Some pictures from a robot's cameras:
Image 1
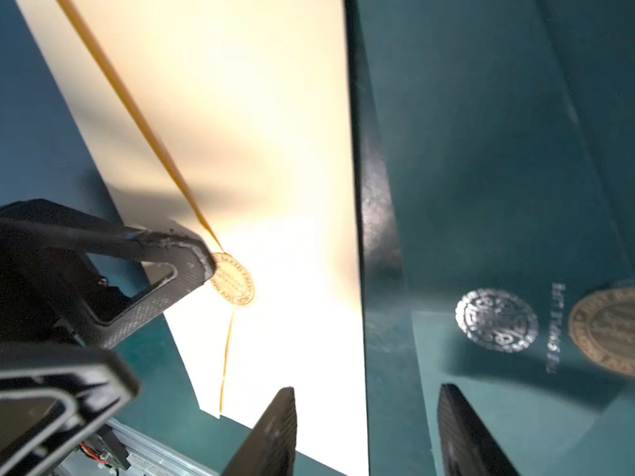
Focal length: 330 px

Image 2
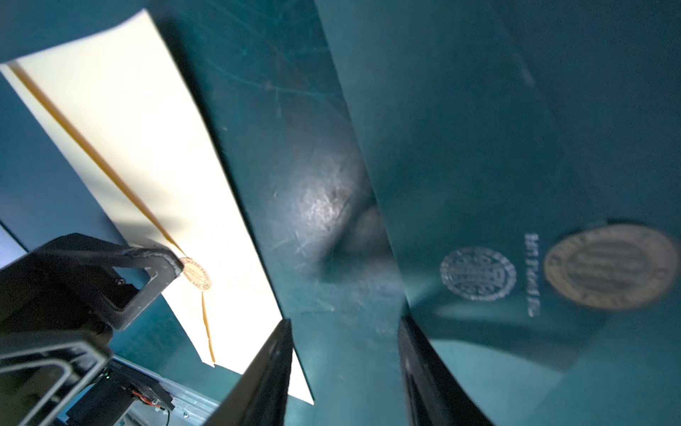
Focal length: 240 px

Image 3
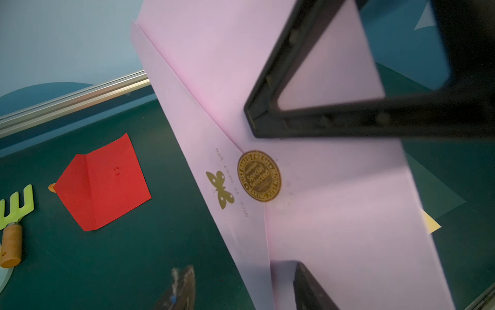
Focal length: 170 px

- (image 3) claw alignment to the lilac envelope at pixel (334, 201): 3.9 cm right, 4.3 cm up
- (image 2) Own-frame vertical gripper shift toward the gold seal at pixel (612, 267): up
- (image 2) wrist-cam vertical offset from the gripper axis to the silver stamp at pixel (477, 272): 3.6 cm up
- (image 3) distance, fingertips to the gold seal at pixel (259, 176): 4.8 cm
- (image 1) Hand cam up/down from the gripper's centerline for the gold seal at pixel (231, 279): up
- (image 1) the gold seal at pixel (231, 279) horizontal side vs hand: left
